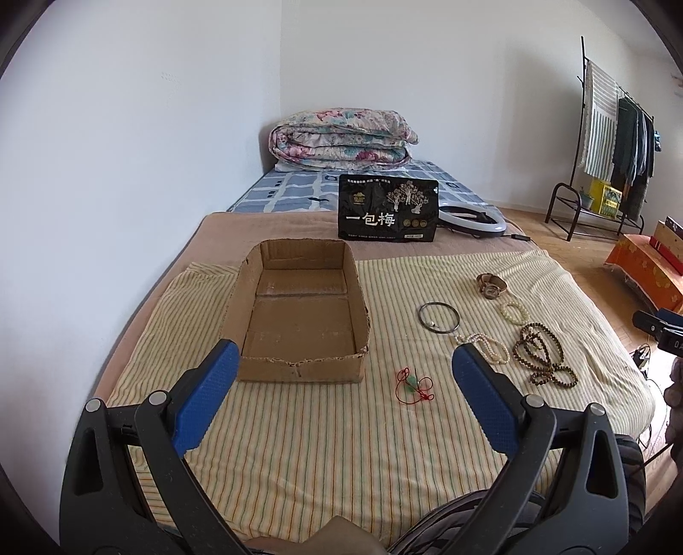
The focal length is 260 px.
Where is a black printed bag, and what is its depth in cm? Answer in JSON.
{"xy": [388, 208], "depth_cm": 58.8}
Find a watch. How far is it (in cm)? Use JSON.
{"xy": [491, 285], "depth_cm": 43.2}
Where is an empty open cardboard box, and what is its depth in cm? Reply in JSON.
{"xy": [299, 317], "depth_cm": 39.4}
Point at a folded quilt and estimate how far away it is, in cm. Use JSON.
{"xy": [342, 141], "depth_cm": 120.2}
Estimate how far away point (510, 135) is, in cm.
154.8
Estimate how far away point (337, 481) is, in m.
0.201
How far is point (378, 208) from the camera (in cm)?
58.7
